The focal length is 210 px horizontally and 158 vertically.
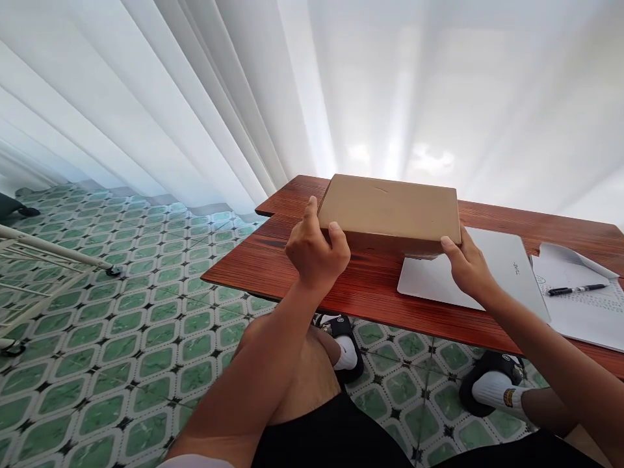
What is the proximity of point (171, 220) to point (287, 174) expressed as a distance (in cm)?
99.5

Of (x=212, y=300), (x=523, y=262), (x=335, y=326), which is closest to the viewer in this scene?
(x=523, y=262)

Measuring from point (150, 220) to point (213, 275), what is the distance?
4.075ft

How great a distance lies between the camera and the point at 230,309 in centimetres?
93.4

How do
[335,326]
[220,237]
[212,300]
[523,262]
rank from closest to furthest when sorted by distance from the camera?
[523,262], [335,326], [212,300], [220,237]

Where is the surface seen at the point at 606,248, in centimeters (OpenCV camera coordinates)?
(72.1, 5.0, 32.0)

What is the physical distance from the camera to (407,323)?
0.31 meters

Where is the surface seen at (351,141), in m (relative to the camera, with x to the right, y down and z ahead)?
(0.109, -0.343, 0.570)

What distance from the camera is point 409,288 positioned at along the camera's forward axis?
0.33 metres

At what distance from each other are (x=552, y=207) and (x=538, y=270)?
336mm

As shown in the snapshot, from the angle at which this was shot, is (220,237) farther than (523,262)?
Yes

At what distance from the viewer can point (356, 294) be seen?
0.37 metres

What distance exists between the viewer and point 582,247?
0.34m

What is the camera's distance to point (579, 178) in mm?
367

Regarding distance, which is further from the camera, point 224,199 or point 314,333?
point 224,199

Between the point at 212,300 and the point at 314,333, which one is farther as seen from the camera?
the point at 212,300

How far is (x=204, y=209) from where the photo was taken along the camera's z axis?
1237mm

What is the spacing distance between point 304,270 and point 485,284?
234 mm

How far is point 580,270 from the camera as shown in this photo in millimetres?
298

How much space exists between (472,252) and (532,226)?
0.44m

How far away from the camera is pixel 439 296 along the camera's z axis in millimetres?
312

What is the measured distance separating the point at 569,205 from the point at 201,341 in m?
1.35

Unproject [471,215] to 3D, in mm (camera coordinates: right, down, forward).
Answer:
(438, -68, 476)
